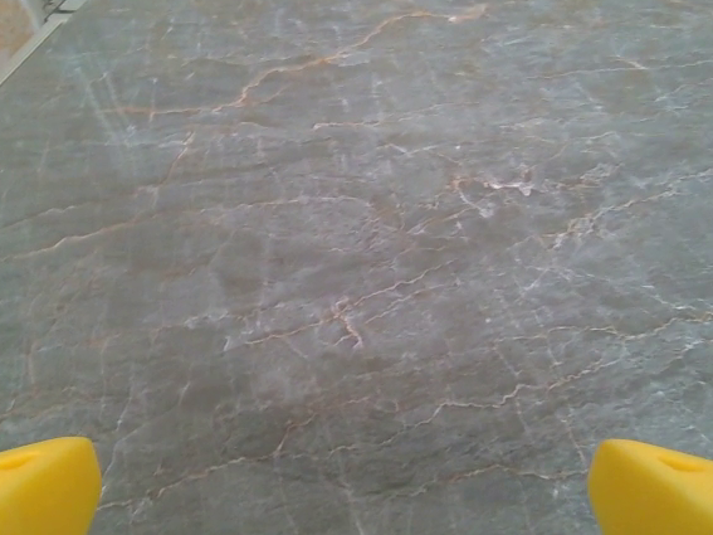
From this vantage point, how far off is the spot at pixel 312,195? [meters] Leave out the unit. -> 0.231
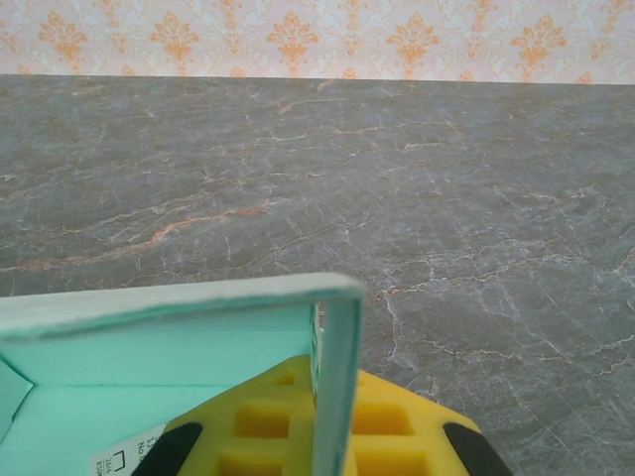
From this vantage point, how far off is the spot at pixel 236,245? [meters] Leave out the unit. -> 0.257
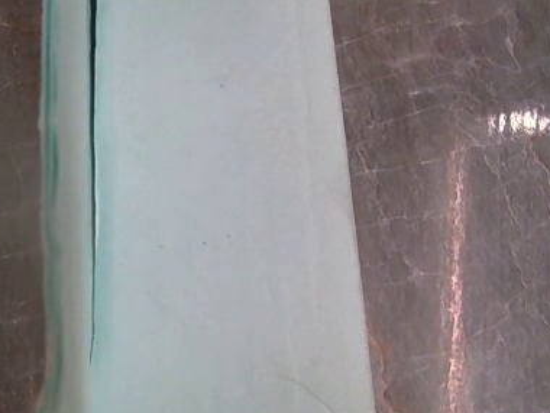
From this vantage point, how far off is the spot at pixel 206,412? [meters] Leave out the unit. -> 0.068
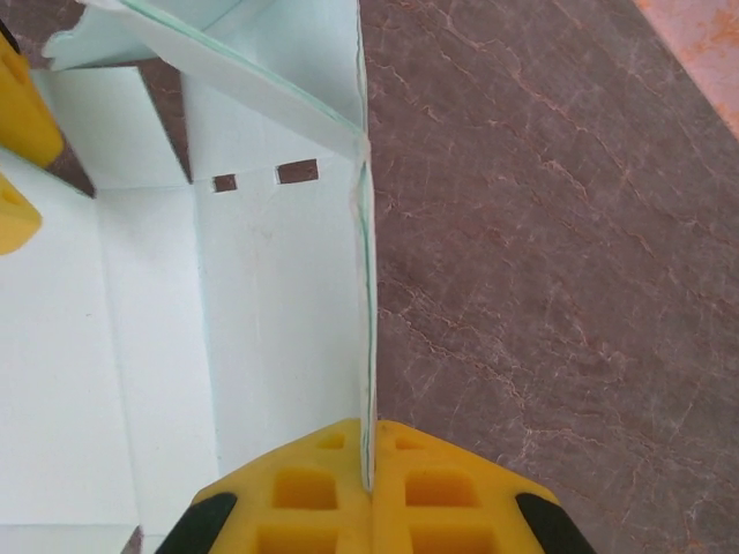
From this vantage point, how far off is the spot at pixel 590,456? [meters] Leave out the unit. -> 0.300
